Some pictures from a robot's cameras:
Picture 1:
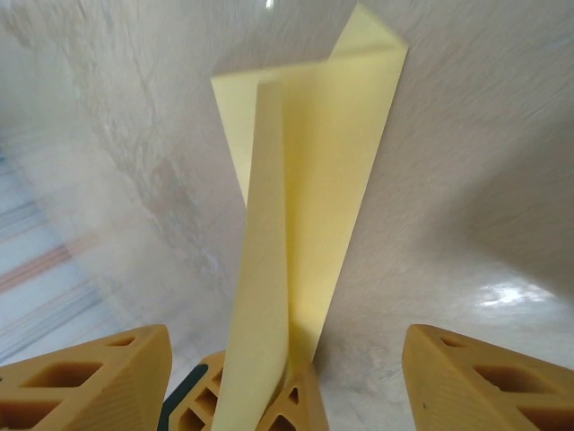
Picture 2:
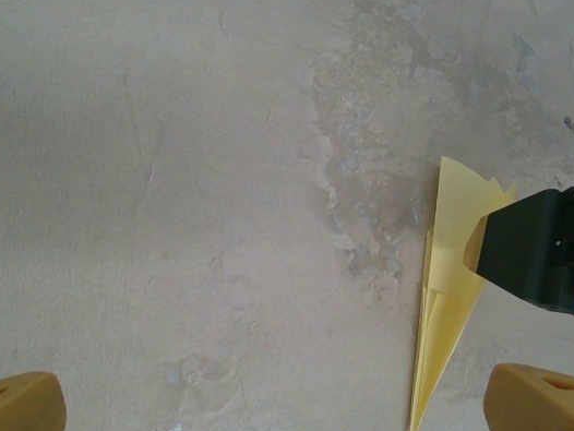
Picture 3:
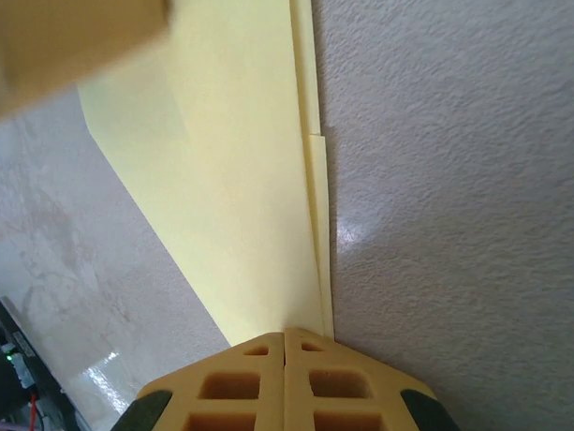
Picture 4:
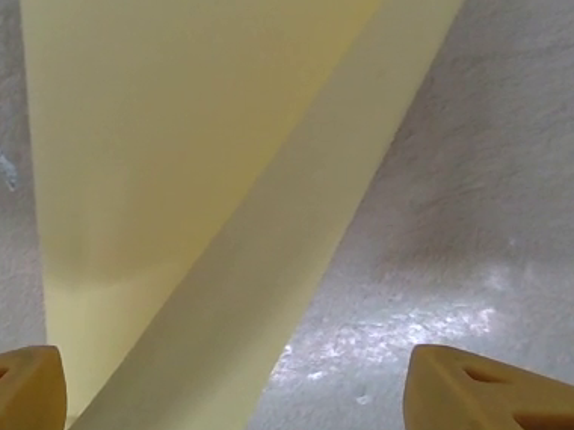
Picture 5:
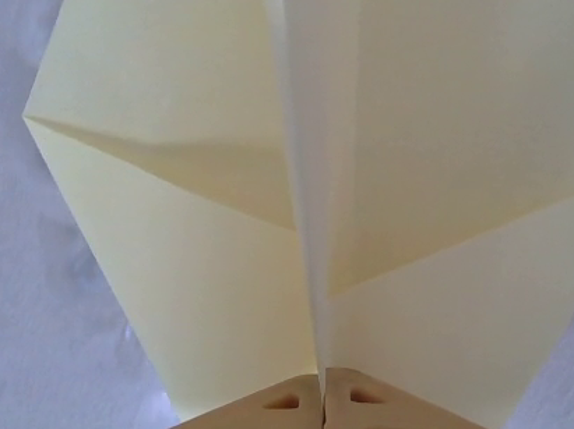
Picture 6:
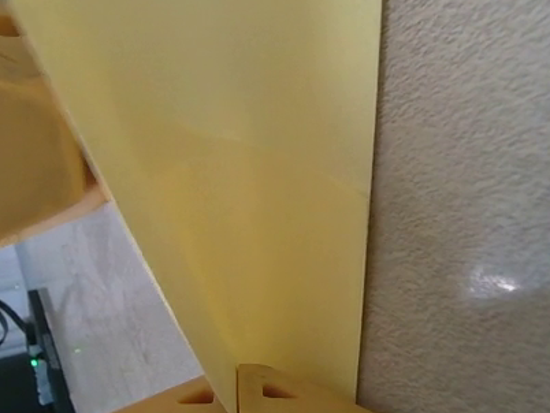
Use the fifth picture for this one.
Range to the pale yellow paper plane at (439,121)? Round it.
9 cm.

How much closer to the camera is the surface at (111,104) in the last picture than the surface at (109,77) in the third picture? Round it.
4 cm.

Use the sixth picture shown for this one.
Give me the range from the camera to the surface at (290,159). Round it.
8 cm.

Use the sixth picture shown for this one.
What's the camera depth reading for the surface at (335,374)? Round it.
8 cm.

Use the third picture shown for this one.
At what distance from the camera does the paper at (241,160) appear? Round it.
8 cm.

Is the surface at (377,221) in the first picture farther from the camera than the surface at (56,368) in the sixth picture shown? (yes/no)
No.

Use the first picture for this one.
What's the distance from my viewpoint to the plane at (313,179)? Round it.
12 cm.

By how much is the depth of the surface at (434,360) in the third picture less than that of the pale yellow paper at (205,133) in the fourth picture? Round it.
4 cm.

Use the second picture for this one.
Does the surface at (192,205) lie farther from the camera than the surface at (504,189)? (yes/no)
No.

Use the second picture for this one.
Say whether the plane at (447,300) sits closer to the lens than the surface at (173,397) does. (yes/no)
No.

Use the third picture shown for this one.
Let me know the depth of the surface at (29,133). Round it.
18 cm.

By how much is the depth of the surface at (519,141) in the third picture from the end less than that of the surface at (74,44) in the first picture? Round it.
10 cm.

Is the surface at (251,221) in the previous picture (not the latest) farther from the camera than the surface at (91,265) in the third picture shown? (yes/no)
No.

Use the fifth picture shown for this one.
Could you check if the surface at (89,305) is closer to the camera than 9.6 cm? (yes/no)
No.

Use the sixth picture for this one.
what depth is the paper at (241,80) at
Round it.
8 cm.

